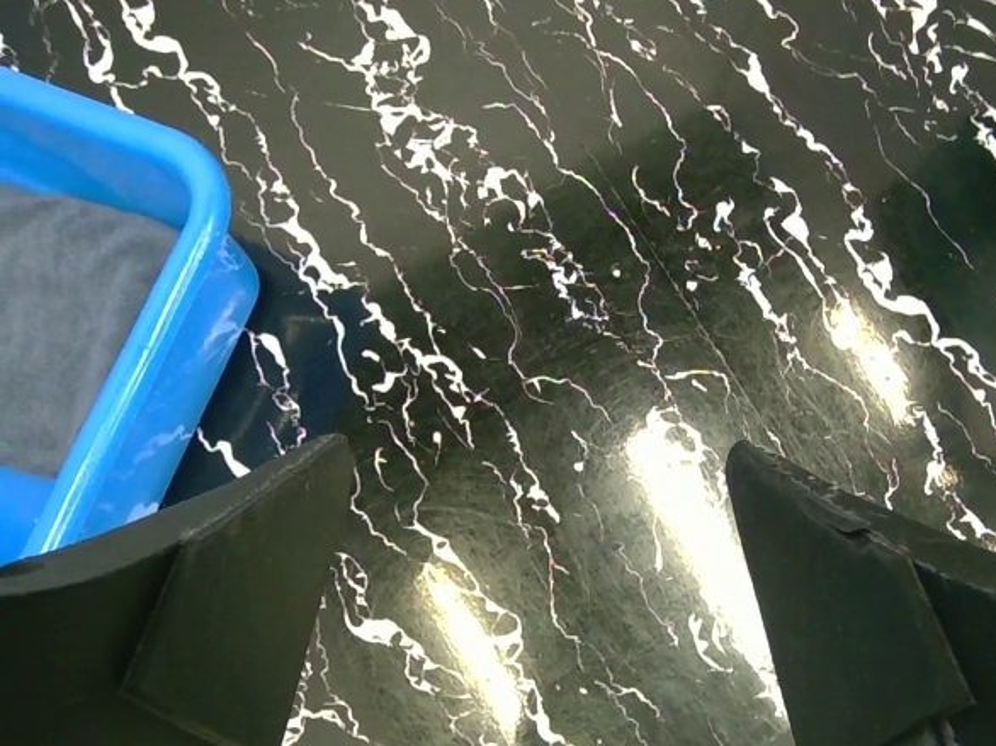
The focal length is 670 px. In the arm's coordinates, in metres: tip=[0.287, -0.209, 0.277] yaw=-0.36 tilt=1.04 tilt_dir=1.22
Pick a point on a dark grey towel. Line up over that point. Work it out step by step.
Dark grey towel: pixel (80, 262)
Going straight down, the gripper lands at: (544, 478)
Gap right in the image: about -0.295 m
Gap up in the image: about 0.129 m
Image right, in the arm's axes = (cos(yaw), sin(yaw)) = (cos(-0.36), sin(-0.36)) = (0.936, -0.352)
Image up, in the arm's axes = (-sin(yaw), cos(yaw)) = (0.352, 0.936)
Move = gap right * image right + gap up * image up = -0.295 * (0.936, -0.352) + 0.129 * (0.352, 0.936) = (-0.231, 0.225) m
New position = tip + move = (0.287, -0.209) + (-0.231, 0.225) = (0.056, 0.016) m
Length of the move = sqrt((-0.231)^2 + 0.225^2) = 0.322 m
Lined up already (within 0.02 m)? 0.322 >= 0.02, so no
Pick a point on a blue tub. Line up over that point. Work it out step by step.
Blue tub: pixel (65, 143)
Going straight down, the gripper lands at: (544, 478)
Gap right in the image: about -0.255 m
Gap up in the image: about 0.168 m
Image right, in the arm's axes = (cos(yaw), sin(yaw)) = (cos(-0.36), sin(-0.36)) = (0.936, -0.352)
Image up, in the arm's axes = (-sin(yaw), cos(yaw)) = (0.352, 0.936)
Move = gap right * image right + gap up * image up = -0.255 * (0.936, -0.352) + 0.168 * (0.352, 0.936) = (-0.180, 0.247) m
New position = tip + move = (0.287, -0.209) + (-0.180, 0.247) = (0.107, 0.038) m
Length of the move = sqrt((-0.180)^2 + 0.247^2) = 0.306 m
Lined up already (within 0.02 m)? 0.306 >= 0.02, so no
